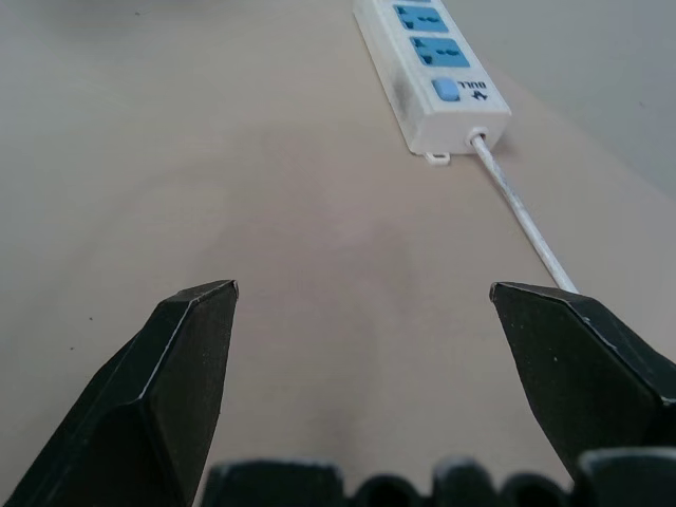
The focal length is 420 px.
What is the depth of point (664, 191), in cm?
30.0
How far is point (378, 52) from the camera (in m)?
0.293
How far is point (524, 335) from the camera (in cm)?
8.9
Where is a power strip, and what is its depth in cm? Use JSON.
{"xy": [445, 99], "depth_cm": 24.1}
